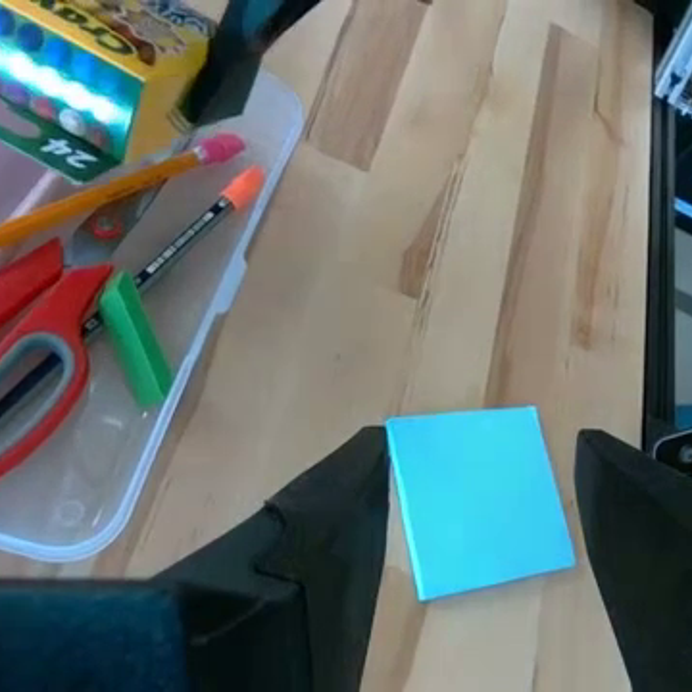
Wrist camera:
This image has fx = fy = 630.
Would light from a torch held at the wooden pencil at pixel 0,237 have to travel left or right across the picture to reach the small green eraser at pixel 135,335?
right
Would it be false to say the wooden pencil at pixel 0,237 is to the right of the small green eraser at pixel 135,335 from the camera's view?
yes
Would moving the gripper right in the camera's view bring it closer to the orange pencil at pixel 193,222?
no
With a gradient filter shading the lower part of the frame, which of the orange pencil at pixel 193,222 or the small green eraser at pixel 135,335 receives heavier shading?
the small green eraser
